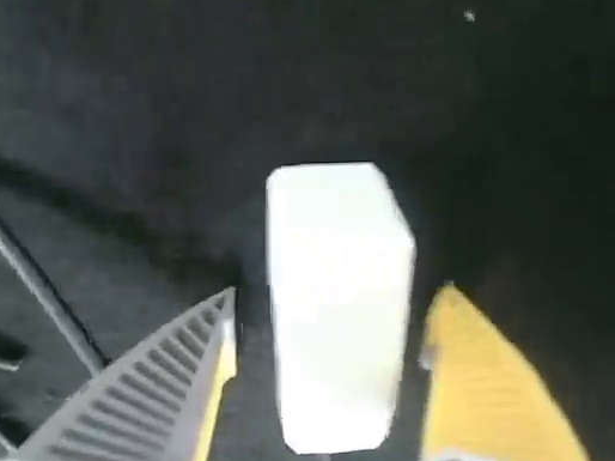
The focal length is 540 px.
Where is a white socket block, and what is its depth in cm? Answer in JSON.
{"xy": [339, 276], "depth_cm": 9.2}
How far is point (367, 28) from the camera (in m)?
0.10
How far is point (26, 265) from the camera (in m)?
0.12
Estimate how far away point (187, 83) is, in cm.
10.3
